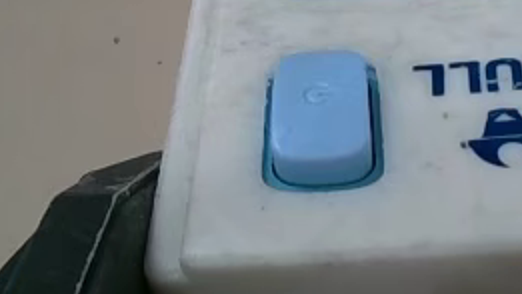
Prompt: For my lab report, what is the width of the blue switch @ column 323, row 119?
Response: The real-world width of the blue switch @ column 323, row 119 is close to 12 mm.

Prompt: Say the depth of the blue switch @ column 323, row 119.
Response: From the viewpoint of this photo, the blue switch @ column 323, row 119 is 83 mm away.

